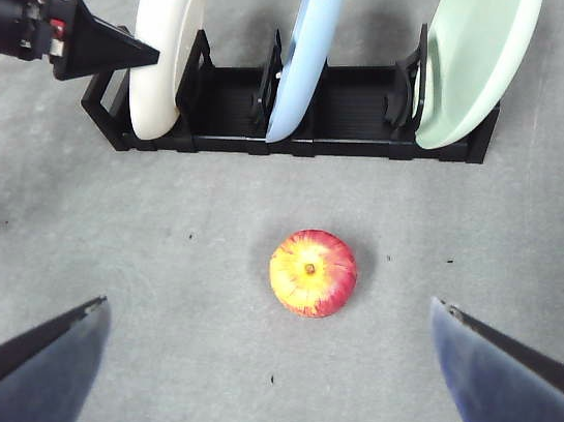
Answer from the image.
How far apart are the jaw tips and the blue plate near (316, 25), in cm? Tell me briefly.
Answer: Straight-line range from the fingertips to the blue plate near (316, 25): 27.5 centimeters.
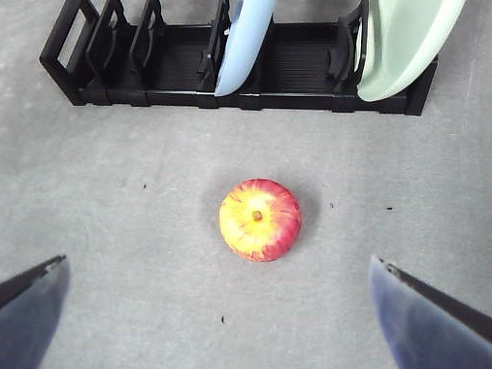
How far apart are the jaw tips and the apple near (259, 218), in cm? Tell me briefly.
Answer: Straight-line range from the fingertips to the apple near (259, 218): 23.5 centimeters.
